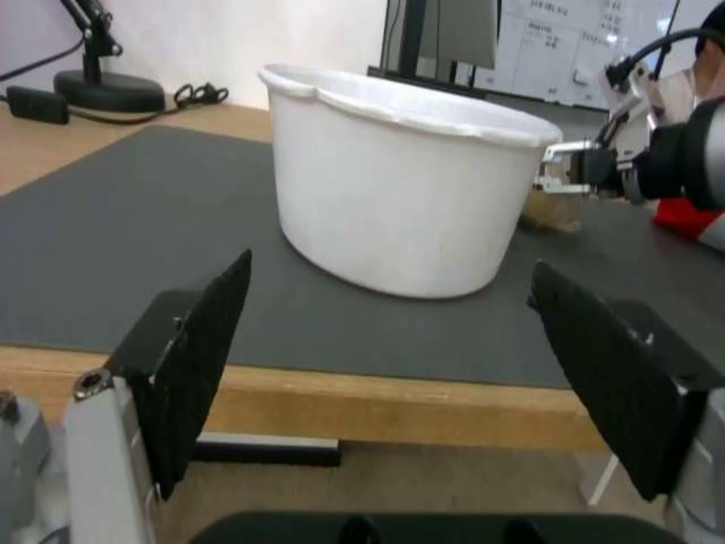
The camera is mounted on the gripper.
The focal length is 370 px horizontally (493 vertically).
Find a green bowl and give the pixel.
I can't spot any green bowl.

